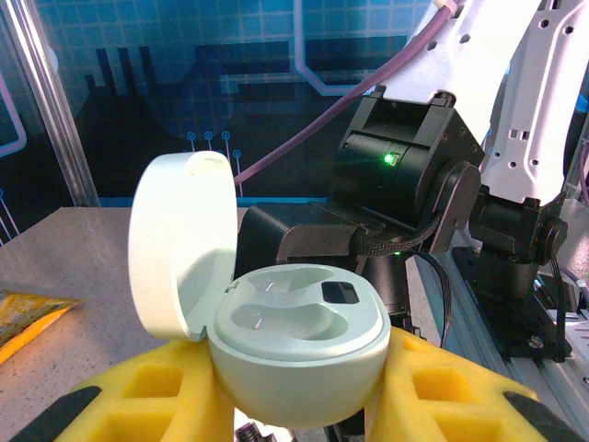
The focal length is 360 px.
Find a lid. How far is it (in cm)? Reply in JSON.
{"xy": [170, 211], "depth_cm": 6.7}
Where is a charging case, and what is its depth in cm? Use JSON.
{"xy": [297, 333], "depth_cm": 7.7}
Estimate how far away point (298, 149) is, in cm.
71.5
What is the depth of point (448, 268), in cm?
50.3
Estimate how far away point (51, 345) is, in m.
0.410
